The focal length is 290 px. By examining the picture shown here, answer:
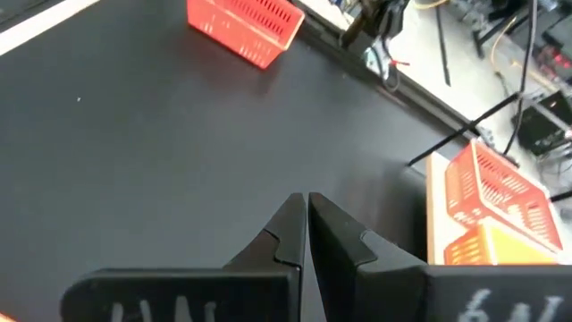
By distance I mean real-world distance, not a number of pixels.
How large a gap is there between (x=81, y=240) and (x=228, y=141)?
0.170m

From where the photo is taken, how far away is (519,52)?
10.541ft

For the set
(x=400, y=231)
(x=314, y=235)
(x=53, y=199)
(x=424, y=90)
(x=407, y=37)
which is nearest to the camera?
(x=314, y=235)

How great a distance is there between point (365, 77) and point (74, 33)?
17.34 inches

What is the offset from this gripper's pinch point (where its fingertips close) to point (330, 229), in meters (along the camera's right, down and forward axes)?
(0.001, -0.001, -0.033)

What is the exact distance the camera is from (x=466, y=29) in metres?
3.010

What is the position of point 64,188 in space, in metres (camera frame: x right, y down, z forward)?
(-0.189, 0.023, 0.247)

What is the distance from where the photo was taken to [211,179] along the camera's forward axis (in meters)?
0.311

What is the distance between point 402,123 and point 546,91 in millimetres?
3343

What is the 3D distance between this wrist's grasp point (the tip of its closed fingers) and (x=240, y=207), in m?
0.212

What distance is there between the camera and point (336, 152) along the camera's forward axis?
1.358ft

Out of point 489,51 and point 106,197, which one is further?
point 489,51

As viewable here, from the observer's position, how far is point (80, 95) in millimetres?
290

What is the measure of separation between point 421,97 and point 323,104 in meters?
0.235

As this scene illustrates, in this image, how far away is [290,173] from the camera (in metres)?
0.361

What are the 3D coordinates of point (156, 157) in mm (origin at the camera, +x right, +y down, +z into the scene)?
(-130, -4, 295)

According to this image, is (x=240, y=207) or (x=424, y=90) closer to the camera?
(x=240, y=207)

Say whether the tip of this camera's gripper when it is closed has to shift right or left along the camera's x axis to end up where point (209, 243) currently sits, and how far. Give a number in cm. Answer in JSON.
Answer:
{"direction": "left", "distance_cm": 8.3}

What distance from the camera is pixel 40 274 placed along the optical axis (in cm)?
21.6

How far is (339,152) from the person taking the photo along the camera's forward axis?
417mm

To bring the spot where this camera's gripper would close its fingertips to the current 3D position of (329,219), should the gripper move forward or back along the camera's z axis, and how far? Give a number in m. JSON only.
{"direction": "back", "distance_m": 0.027}

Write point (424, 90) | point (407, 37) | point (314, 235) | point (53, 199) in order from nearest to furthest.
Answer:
point (314, 235), point (53, 199), point (424, 90), point (407, 37)

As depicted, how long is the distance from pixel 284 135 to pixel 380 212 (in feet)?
0.549

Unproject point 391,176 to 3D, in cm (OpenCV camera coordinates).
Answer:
(16.2, 2.3, 44.2)

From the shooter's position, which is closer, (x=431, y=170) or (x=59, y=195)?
(x=59, y=195)

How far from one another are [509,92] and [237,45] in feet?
10.547

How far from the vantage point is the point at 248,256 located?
62mm
